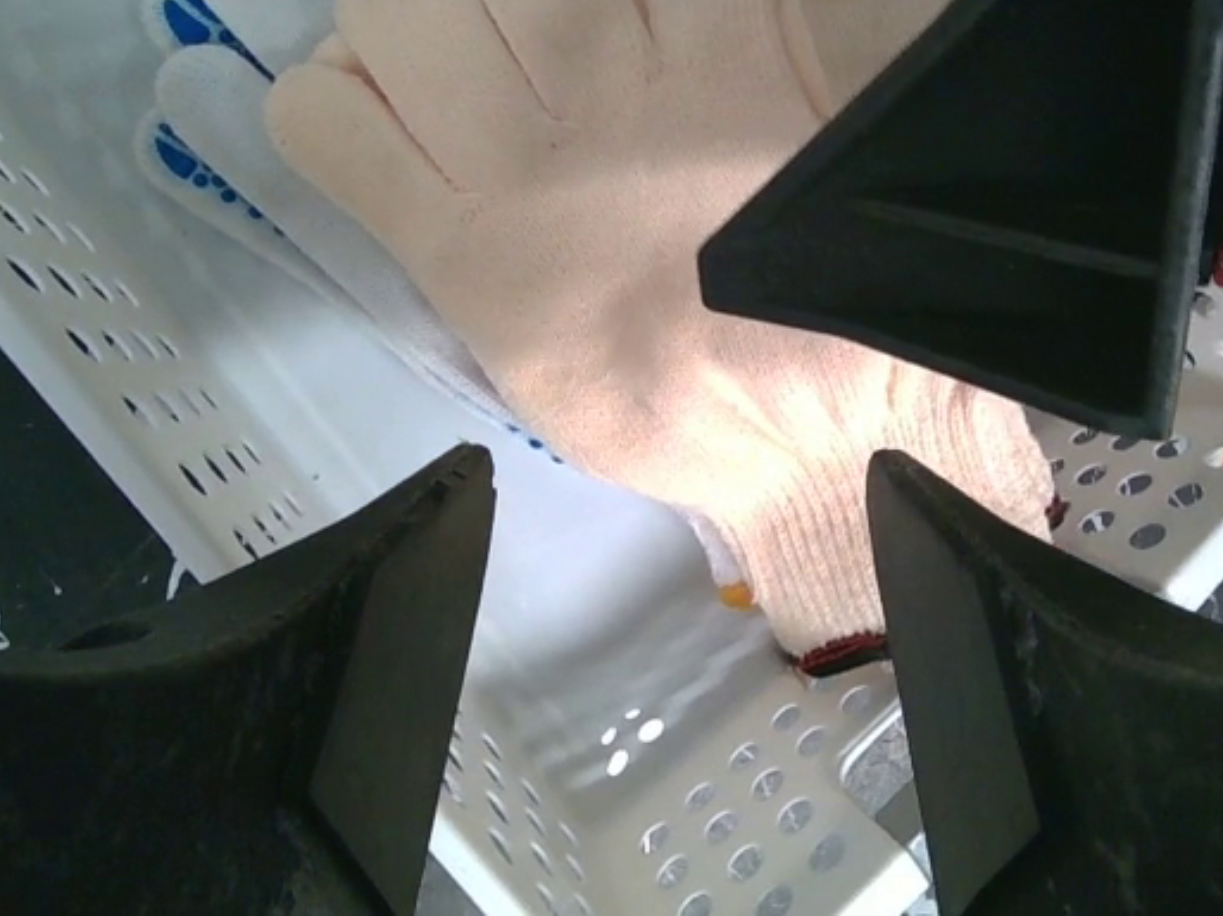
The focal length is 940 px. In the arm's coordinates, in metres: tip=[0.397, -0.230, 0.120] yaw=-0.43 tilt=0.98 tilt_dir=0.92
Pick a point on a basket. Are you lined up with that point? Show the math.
Basket: at (641, 767)
Spot straight below the gripper: (599, 456)
Gap right in the picture ≈ 0.022 m
Gap up in the picture ≈ -0.086 m
Picture right, in the arm's axes = (cos(yaw), sin(yaw)) = (cos(-0.43), sin(-0.43)) = (0.909, -0.417)
Picture up, in the arm's axes = (-sin(yaw), cos(yaw)) = (0.417, 0.909)
Move = gap right · picture right + gap up · picture up = 0.022 · (0.909, -0.417) + (-0.086) · (0.417, 0.909) = (-0.016, -0.087) m
Target = tip + move = (0.397, -0.230) + (-0.016, -0.087) = (0.381, -0.317) m
Distance to move = √((-0.016)² + (-0.087)²) = 0.088 m
Lined up (within 0.02 m)? 0.088 ≥ 0.02, so no
